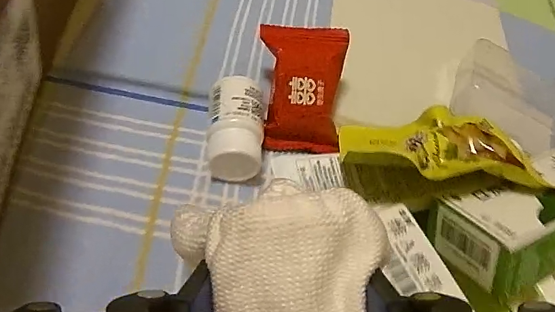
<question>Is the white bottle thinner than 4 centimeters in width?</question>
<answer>Yes</answer>
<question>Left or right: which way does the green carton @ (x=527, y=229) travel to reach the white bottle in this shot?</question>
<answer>Left</answer>
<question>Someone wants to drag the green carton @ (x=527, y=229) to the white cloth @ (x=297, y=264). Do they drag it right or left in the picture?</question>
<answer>Left</answer>
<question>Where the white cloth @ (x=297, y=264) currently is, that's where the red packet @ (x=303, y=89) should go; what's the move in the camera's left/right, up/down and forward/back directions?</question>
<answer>Left 0.5 centimeters, down 6.2 centimeters, back 11.3 centimeters</answer>
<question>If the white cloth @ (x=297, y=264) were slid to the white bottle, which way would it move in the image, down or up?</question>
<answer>Up</answer>
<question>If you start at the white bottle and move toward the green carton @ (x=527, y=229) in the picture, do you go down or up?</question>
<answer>Down</answer>
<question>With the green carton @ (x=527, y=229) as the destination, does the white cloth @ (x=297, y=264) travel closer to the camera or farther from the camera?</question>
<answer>Farther</answer>
